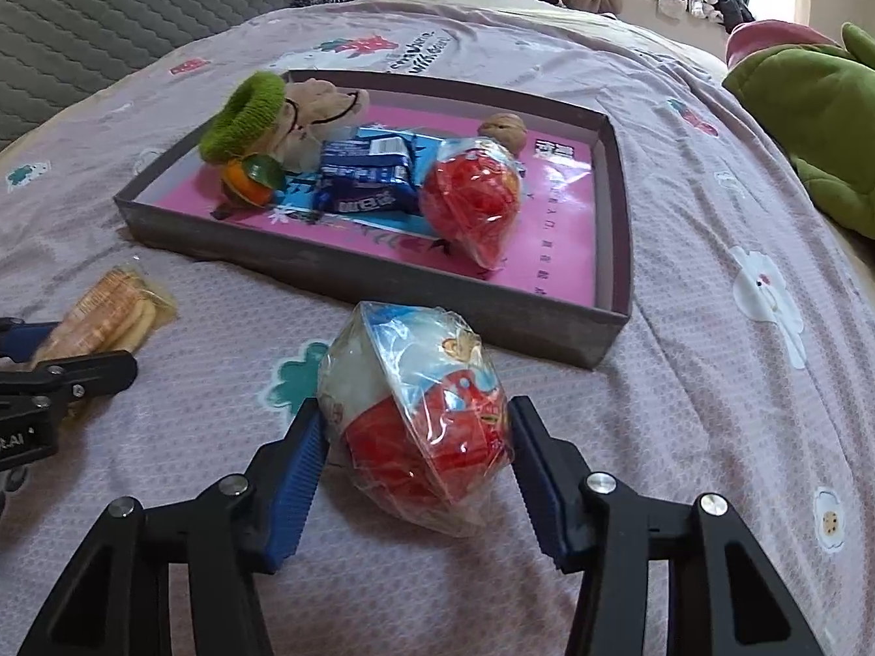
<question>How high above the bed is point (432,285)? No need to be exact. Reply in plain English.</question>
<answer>It's 2 centimetres up.</answer>
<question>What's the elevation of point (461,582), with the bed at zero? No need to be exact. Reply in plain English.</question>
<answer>Its height is 0 centimetres.</answer>
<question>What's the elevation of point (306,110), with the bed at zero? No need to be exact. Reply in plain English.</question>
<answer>Its height is 3 centimetres.</answer>
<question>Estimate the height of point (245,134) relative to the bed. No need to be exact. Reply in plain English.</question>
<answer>Its height is 3 centimetres.</answer>
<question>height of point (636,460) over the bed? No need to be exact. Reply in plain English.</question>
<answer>Its height is 0 centimetres.</answer>
